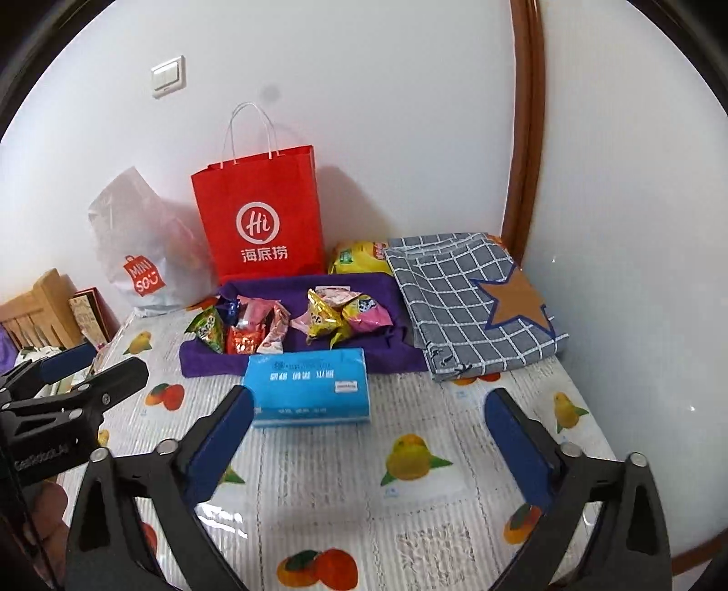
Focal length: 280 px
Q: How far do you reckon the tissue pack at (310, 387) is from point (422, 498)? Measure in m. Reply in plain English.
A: Approximately 0.181 metres.
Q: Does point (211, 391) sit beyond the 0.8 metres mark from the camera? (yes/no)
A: No
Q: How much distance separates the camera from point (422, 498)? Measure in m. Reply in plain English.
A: Looks like 0.251 metres.
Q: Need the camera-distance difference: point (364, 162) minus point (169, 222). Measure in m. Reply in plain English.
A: Point (364, 162) is farther by 0.106 metres.
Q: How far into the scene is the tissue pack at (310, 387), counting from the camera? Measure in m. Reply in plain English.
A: Maybe 0.308 metres.
